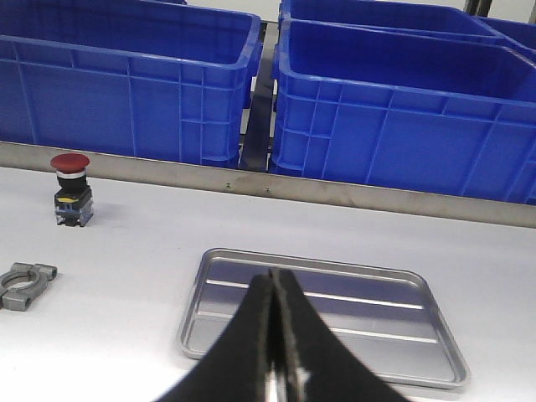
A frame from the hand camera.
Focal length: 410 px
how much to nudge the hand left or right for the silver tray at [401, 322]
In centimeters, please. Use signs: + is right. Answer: 12.2
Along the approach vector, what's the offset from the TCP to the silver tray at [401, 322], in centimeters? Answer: 22.3
